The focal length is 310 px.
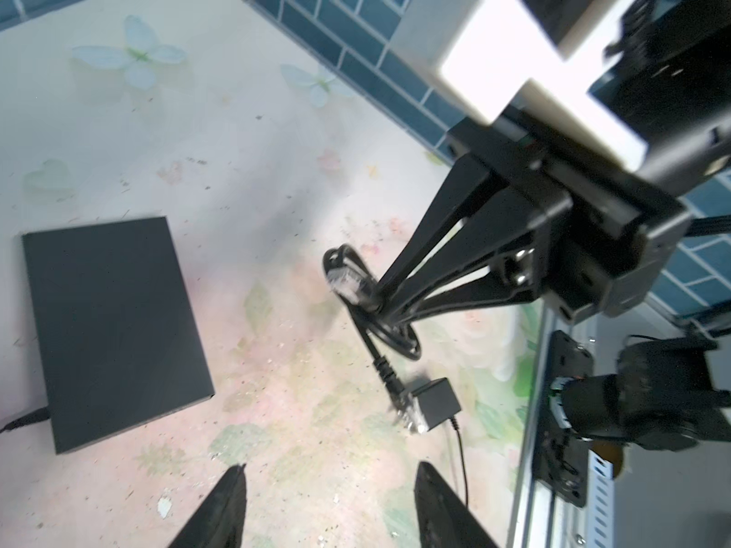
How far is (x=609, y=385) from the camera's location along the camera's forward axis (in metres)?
0.363

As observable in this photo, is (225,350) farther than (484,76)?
Yes

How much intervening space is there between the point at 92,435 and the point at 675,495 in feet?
2.237

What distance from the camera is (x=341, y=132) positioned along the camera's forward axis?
17.72 inches

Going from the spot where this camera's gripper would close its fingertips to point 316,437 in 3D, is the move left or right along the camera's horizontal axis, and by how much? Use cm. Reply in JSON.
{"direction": "left", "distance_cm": 3.3}

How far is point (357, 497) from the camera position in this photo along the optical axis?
0.865 feet

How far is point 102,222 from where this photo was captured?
26.0 cm

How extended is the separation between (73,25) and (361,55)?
1.256ft

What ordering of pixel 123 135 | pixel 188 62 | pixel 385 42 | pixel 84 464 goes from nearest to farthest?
1. pixel 84 464
2. pixel 123 135
3. pixel 188 62
4. pixel 385 42

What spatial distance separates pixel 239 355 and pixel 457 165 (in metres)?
0.228

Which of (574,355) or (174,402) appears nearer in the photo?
(174,402)

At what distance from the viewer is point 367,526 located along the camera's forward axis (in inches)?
10.15

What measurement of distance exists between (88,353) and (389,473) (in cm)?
27.2

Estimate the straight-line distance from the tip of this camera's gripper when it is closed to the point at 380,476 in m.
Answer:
0.228

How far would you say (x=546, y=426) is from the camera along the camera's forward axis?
384 millimetres

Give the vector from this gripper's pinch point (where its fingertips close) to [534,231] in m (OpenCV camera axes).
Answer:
(0.073, -0.072, 0.033)

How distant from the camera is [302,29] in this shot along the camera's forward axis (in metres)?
0.536

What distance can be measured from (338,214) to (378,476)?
272 millimetres

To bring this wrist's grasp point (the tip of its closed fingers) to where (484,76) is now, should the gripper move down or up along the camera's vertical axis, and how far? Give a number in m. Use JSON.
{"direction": "up", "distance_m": 0.102}

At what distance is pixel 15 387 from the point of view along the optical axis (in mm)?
188

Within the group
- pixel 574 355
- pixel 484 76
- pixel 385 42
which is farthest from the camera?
pixel 385 42

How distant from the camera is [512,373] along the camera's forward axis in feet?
1.352

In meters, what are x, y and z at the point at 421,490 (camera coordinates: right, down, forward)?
(0.015, 0.056, 0.083)

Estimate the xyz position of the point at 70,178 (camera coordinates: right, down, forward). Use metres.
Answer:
(-0.277, -0.084, 0.263)

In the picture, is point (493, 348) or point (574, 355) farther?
point (574, 355)

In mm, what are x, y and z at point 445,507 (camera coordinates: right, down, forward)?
(19, 52, 71)

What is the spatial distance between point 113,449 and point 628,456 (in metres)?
0.598
